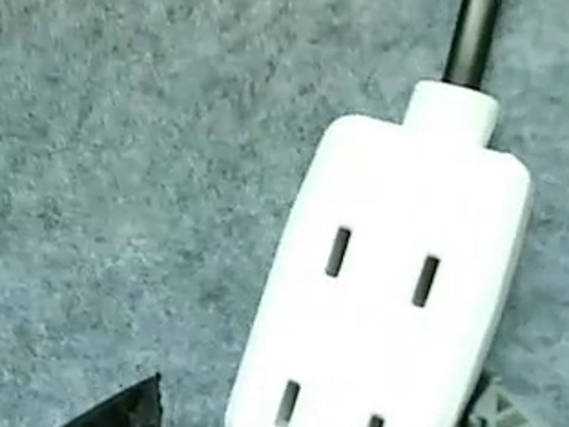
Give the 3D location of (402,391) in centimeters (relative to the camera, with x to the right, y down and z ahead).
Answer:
(1.8, 2.7, 12.5)

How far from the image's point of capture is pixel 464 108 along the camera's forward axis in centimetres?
13.5

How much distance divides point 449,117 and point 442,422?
0.156 ft

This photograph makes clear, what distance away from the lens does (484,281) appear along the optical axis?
12.3 centimetres

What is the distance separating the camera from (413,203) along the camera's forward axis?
5.02 inches

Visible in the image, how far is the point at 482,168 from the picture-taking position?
0.410 ft

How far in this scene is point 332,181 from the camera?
0.13 metres

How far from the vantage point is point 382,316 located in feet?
0.42

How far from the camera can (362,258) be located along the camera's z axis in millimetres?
129

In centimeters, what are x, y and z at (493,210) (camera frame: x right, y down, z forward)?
(3.0, 0.0, 12.4)

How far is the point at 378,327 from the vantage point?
0.13 meters

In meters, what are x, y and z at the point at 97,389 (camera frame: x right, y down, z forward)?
(-0.044, 0.041, 0.187)

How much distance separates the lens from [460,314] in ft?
0.41
